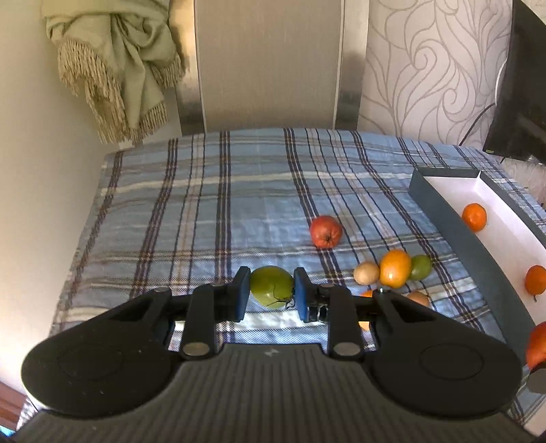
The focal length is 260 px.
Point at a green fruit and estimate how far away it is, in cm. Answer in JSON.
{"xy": [271, 286], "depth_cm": 13.6}
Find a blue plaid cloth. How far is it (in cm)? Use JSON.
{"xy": [212, 211], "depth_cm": 30.8}
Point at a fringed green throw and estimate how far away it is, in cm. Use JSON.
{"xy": [115, 68], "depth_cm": 27.4}
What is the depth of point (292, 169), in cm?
37.9
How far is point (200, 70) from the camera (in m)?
0.438
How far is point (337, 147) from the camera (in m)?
0.417
